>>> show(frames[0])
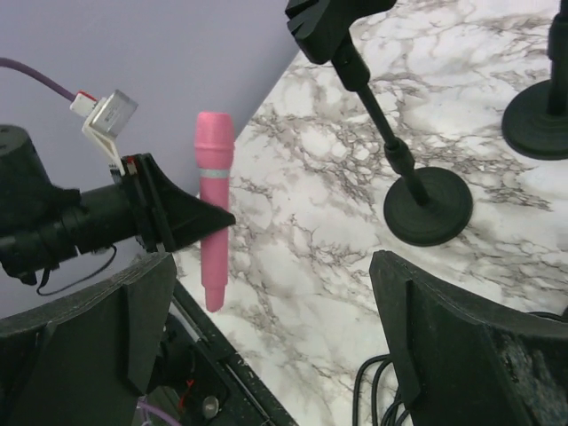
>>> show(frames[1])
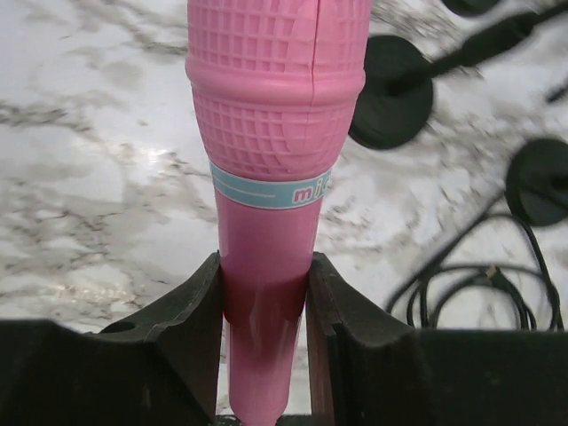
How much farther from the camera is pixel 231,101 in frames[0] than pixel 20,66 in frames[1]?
496 mm.
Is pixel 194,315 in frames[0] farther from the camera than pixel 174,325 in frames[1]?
Yes.
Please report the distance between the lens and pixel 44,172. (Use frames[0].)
279 mm.
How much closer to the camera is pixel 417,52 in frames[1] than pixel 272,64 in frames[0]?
432 mm.
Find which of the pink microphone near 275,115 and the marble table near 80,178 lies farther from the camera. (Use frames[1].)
The marble table.
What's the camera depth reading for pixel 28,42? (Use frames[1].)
250 mm.
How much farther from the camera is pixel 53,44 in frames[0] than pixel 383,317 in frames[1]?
437 mm.
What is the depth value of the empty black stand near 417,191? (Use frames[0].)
415 mm.
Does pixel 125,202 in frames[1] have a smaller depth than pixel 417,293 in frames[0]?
No.
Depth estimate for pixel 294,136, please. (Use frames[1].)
80 mm.
